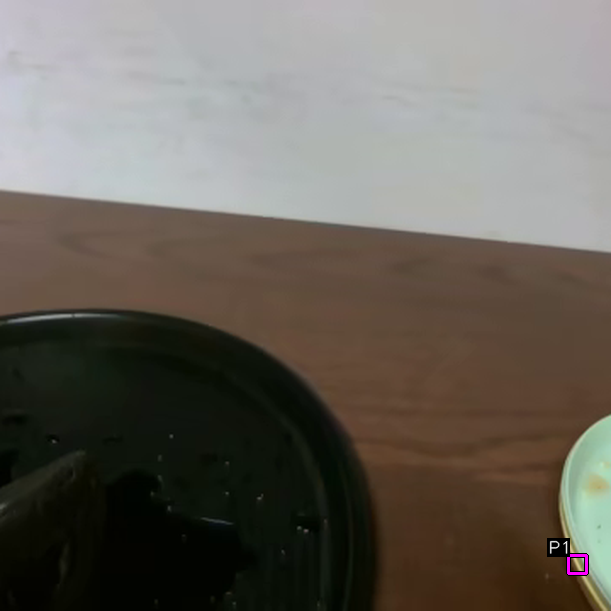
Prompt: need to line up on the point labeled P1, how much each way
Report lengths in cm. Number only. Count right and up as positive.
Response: (9.6, -14.3)

